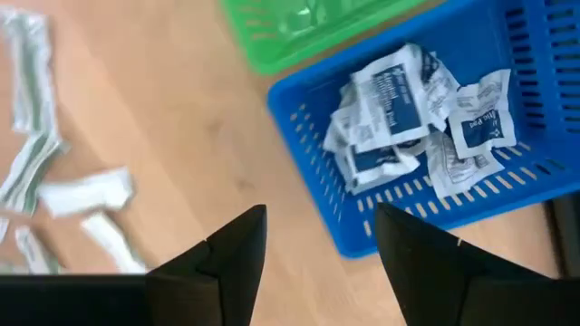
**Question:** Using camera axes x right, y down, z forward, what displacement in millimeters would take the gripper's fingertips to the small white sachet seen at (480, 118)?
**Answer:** (108, -48, 73)

